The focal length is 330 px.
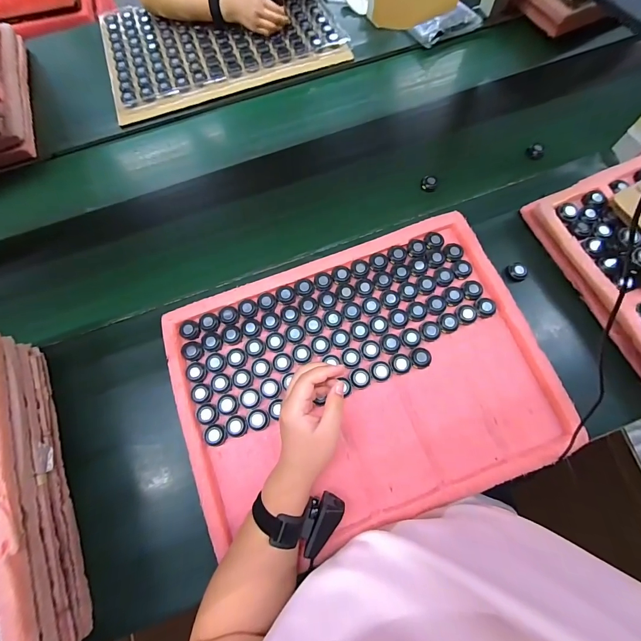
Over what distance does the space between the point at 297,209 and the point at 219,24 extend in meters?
0.490

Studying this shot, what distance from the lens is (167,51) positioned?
28.71 inches

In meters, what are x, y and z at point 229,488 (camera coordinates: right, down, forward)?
(-0.121, 0.224, 0.435)

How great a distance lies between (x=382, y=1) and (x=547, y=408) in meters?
0.493

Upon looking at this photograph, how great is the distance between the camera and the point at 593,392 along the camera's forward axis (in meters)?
0.504

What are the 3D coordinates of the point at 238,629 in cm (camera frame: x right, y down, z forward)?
(-8.3, 31.0, 32.8)

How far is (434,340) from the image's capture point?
481mm

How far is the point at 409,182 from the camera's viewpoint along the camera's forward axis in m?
0.648

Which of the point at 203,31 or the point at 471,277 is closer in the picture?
the point at 471,277

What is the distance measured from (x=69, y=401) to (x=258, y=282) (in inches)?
13.10

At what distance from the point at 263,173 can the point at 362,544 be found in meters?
0.642

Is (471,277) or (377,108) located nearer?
(471,277)

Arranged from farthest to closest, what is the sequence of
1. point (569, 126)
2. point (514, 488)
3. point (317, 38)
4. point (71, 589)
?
point (514, 488) > point (317, 38) > point (569, 126) > point (71, 589)

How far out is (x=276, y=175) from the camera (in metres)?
0.678

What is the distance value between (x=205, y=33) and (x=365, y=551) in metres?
1.027

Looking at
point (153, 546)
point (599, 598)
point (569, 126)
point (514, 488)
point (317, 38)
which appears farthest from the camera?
point (514, 488)

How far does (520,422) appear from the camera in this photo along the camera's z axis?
17.50 inches

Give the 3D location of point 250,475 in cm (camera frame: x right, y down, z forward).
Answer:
(-9.4, 20.7, 43.7)

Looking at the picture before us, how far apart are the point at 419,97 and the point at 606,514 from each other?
36.34 inches

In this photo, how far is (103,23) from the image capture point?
77.8 centimetres

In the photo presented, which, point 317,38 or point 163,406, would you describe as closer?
point 163,406

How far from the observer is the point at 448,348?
0.479 m

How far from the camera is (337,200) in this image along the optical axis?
678 mm
